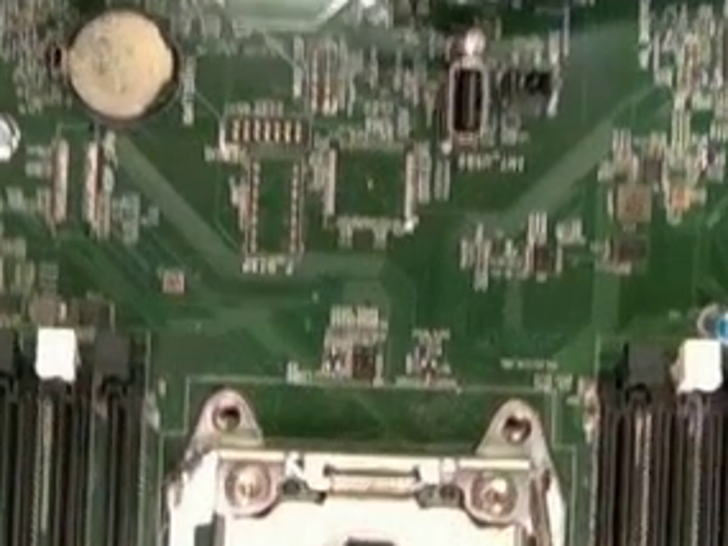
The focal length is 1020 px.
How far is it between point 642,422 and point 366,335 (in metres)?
0.055

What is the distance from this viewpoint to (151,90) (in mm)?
189

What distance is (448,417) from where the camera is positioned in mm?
199

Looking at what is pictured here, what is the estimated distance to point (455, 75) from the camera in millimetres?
186

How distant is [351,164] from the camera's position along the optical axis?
0.649 ft

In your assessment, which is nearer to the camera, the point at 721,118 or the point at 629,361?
the point at 629,361

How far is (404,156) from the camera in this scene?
0.651 feet

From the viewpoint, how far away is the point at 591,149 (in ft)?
0.658

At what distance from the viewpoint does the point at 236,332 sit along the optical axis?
0.196m

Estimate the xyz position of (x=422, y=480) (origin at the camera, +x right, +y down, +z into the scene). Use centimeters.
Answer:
(1.1, 3.9, 19.3)

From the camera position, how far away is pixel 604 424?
7.76 inches

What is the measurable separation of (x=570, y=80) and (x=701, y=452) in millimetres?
76

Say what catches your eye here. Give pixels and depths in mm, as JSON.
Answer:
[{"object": "board", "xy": [353, 233], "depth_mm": 198}, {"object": "coin battery", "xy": [123, 65], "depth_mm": 189}]

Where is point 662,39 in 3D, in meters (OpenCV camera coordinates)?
(0.059, -0.046, 0.201)

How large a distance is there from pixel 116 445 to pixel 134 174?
5.2 centimetres

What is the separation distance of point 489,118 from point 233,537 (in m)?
0.094
